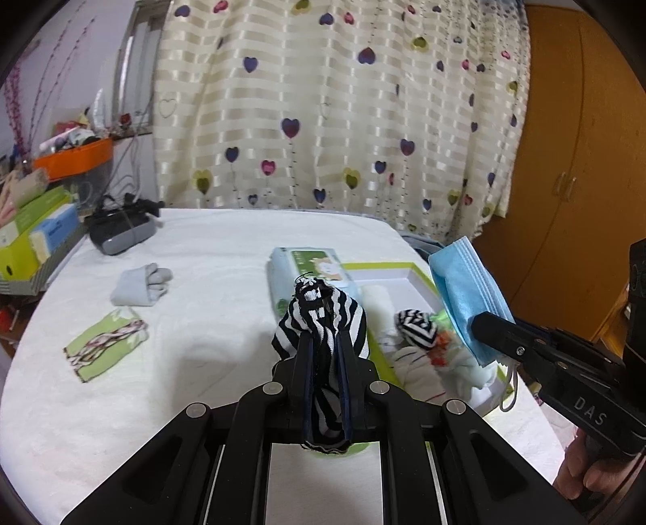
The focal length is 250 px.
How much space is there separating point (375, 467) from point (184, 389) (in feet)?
0.659

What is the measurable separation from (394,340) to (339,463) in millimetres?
156

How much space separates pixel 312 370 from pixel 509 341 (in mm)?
110

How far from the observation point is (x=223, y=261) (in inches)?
15.29

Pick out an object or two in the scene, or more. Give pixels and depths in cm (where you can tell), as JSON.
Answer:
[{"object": "grey sock", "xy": [141, 285], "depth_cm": 26.3}, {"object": "green patterned cloth", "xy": [107, 349]}, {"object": "masks", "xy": [464, 291], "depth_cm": 14.0}, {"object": "black-and-white striped sock", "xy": [323, 319], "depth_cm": 11.9}, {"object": "wipes pack", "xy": [311, 271]}, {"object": "white-covered table", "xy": [181, 363], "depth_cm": 22.8}]

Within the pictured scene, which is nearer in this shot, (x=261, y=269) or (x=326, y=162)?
(x=261, y=269)

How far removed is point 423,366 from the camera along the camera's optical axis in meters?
0.222

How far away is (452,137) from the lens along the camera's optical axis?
0.746 meters

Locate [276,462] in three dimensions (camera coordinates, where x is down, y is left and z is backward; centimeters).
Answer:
(16.3, 4.0, -16.9)

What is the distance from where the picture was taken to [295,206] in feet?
2.691

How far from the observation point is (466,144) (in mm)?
769

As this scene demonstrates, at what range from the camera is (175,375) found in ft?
0.705

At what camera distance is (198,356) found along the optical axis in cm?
24.2

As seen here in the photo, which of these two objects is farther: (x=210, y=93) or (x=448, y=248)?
(x=210, y=93)

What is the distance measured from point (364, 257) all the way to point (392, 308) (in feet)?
0.558

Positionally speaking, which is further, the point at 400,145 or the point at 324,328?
the point at 400,145

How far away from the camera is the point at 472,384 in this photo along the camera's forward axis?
227 millimetres

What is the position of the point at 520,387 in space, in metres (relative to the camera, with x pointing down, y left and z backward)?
(0.169, -0.296, -0.255)
